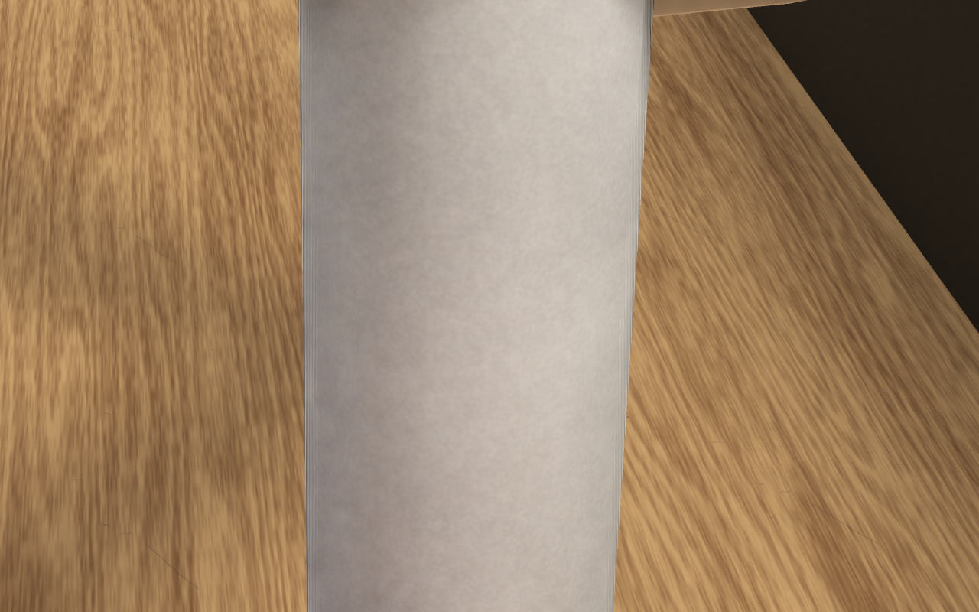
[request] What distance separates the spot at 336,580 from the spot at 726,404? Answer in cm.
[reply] 56.0 centimetres.
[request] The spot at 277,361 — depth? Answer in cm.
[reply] 90.3 centimetres.
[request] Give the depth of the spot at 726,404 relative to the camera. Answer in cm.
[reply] 88.4 centimetres.
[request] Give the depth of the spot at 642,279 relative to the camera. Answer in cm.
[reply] 97.7 centimetres.
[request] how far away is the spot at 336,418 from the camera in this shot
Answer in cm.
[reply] 32.3 centimetres.
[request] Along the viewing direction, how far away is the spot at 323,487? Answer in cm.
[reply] 33.2 centimetres.
